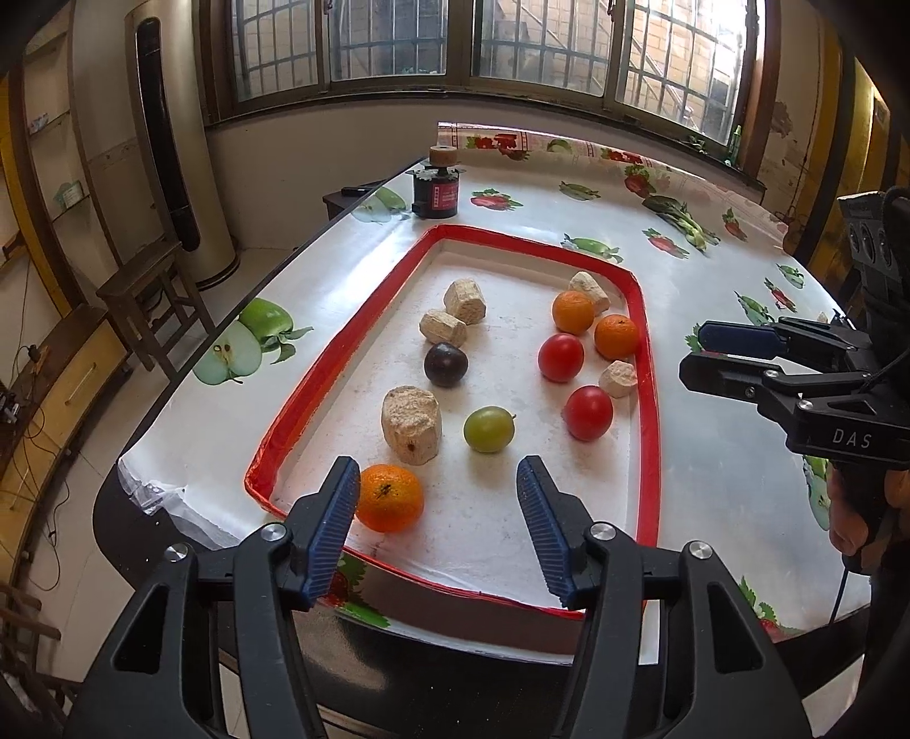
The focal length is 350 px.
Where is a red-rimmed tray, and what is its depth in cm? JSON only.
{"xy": [646, 364], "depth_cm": 21.7}
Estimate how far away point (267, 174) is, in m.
1.471
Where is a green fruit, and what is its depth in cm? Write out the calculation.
Position in the image: (489, 429)
Opposite edges: (463, 430), (515, 430)
Apparent size = 515 - 463 = 52 px
Actual size ≈ 2.8 cm
Depth = focal length * actual size / apparent size = 350 * 2.8 / 52 = 18.8 cm
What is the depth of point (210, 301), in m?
1.545
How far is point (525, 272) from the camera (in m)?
0.327
